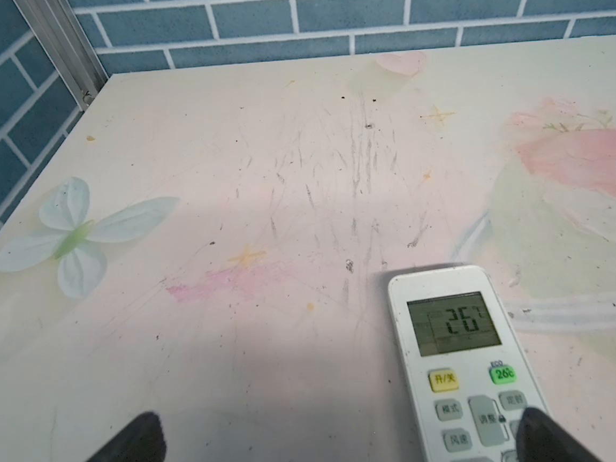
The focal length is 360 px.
Input: Suppose the left side of the image were blacked out. Would the display be hidden? Answer in JSON.
Output: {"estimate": "no"}
Input: If this photo were printed mirror-reversed across a two-page spread, which page would the white remote control be on, left or right? Answer in JSON.
Output: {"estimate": "left"}
Input: If the image were cropped to keep only x < width / 2, would the display be cut out? Answer in JSON.
Output: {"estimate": "yes"}
